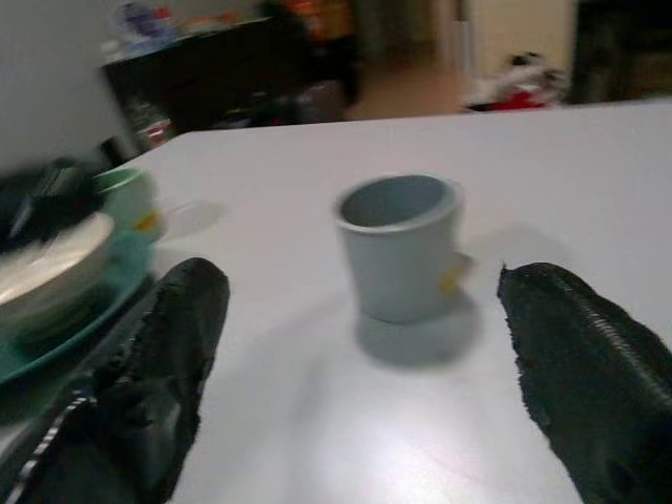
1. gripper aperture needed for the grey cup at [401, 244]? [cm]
7.5
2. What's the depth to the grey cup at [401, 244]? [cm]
25.3
